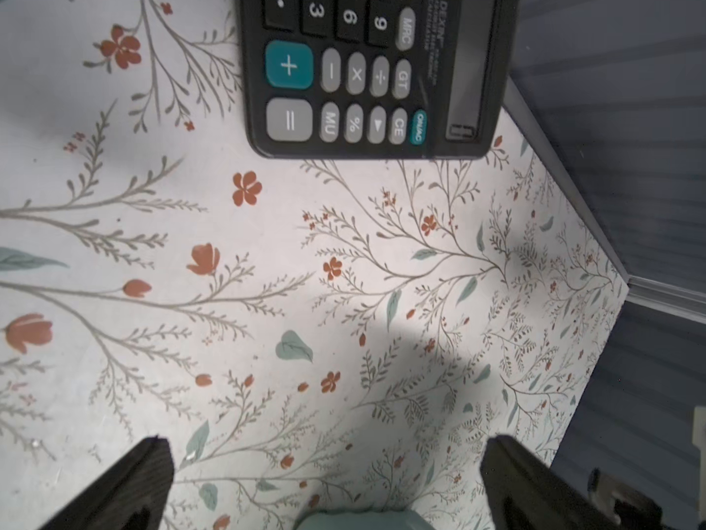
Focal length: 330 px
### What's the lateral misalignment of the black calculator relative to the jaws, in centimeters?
2.8 cm right.

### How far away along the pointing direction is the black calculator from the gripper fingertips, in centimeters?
13.2 cm.

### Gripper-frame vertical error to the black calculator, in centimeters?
10.2 cm up.

